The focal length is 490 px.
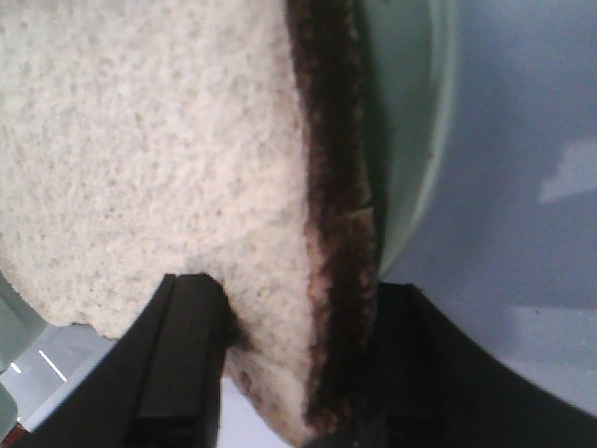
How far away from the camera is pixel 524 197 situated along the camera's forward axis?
0.326 ft

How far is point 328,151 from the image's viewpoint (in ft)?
0.265

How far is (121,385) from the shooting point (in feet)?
0.261

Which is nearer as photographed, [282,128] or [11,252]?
[282,128]

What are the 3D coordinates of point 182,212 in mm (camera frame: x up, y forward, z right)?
(3, 107, -25)

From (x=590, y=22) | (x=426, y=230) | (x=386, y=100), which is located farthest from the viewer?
(x=426, y=230)

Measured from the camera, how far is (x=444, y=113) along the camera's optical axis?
9.6cm

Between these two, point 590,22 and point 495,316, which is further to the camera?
point 495,316

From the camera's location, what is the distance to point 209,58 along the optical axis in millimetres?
84

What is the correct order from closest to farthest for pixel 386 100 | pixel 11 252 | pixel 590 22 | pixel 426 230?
pixel 590 22
pixel 386 100
pixel 426 230
pixel 11 252

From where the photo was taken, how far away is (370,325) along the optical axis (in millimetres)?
95

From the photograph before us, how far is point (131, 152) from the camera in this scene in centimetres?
10.9

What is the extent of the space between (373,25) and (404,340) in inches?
2.27

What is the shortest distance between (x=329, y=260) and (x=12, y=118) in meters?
0.098

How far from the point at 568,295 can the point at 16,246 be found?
160mm

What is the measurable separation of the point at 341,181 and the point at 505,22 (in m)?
0.038

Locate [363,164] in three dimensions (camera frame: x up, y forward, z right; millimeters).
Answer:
(10, 86, 11)

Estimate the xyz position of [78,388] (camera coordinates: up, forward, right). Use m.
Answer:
(-0.026, 0.079, -0.035)

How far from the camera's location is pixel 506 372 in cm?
8.1

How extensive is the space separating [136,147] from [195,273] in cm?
3.1

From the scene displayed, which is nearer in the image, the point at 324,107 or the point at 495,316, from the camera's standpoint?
the point at 324,107

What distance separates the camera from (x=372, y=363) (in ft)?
0.288
